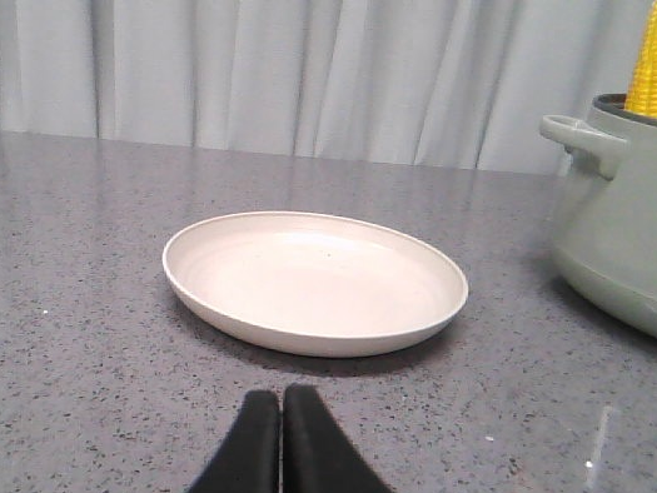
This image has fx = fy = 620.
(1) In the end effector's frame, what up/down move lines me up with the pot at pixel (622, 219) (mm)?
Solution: Move 37 mm down.
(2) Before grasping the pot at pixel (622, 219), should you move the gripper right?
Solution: yes
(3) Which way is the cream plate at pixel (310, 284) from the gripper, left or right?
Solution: Right, that's it.
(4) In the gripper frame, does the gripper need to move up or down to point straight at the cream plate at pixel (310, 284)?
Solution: Move down.
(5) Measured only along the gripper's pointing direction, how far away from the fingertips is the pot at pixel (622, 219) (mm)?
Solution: 265 mm.
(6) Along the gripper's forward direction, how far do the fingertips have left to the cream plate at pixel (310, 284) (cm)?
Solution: Still 29.3 cm.
